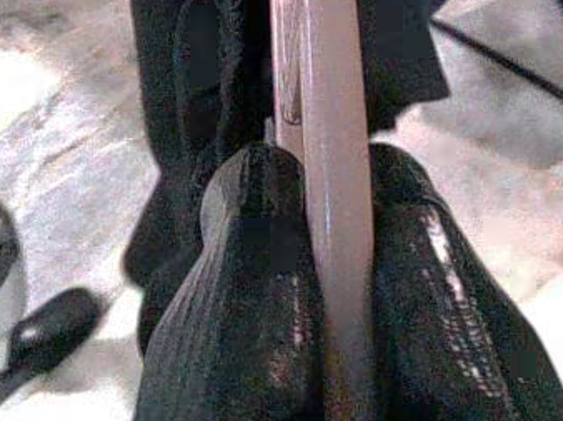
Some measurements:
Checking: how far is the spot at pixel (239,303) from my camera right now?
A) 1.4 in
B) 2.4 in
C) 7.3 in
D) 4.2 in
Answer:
B) 2.4 in
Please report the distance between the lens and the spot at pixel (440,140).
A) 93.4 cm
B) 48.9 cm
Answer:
A) 93.4 cm
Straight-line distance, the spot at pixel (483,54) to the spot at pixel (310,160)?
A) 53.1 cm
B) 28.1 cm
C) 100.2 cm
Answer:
C) 100.2 cm
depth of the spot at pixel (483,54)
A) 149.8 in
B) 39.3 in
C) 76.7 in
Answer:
B) 39.3 in
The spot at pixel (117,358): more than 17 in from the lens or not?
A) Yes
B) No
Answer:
A) Yes
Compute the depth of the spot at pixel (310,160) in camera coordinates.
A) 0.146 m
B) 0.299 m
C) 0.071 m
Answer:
C) 0.071 m
